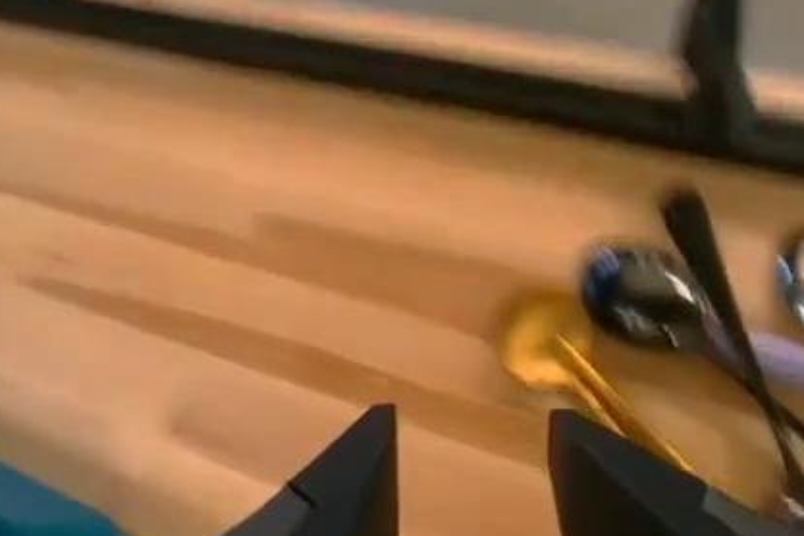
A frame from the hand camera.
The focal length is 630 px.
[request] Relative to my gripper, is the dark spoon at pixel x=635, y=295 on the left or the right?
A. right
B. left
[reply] A. right
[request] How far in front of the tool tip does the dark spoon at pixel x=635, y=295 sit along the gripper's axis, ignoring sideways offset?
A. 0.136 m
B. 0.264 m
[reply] A. 0.136 m
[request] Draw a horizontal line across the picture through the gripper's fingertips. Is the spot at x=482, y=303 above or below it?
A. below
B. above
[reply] B. above
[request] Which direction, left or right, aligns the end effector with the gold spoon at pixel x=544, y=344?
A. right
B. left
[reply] A. right
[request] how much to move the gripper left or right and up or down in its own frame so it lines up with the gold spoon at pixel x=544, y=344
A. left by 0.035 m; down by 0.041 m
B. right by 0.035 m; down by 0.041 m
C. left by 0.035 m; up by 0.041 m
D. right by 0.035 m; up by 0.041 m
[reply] B. right by 0.035 m; down by 0.041 m
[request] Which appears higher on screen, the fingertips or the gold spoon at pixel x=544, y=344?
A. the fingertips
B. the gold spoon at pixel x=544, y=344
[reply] B. the gold spoon at pixel x=544, y=344
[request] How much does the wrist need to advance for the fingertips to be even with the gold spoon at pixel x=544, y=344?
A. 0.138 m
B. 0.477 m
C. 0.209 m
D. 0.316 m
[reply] A. 0.138 m
